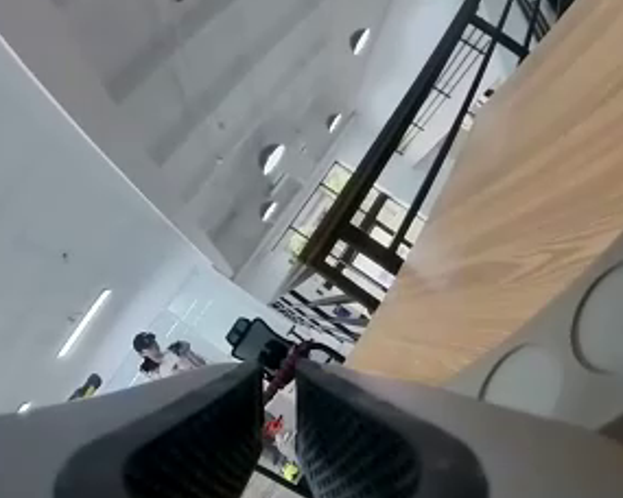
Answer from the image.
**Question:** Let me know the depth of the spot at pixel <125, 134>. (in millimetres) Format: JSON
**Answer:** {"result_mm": 1532}

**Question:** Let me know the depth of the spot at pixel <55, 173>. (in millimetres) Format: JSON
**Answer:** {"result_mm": 2885}

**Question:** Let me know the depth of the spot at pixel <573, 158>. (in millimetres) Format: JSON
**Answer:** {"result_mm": 411}

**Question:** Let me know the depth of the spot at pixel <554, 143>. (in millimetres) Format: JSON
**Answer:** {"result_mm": 488}

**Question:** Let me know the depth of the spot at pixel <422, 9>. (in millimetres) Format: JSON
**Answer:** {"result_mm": 5181}

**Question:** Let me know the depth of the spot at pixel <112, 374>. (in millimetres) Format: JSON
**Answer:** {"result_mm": 4850}

